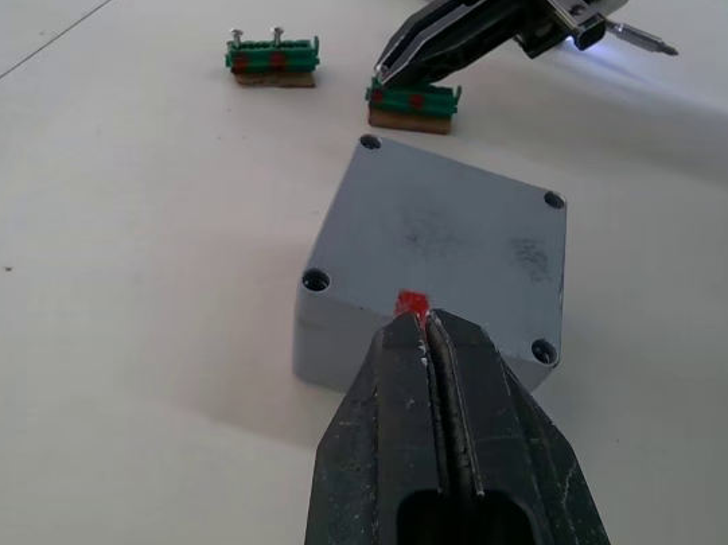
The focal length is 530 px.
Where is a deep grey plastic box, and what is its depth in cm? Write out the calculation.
Position in the image: (420, 221)
Opposite edges: (309, 260), (563, 272)
Span in pixels = sqrt((563 - 309)^2 + (272 - 260)^2) = 254 px
True span: about 8.4 cm
Distance from the camera = focal length * true span / span in pixels = 530 * 8.4 / 254 = 17.5 cm
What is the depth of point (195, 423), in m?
0.170
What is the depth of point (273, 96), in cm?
27.2
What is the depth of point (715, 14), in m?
0.439
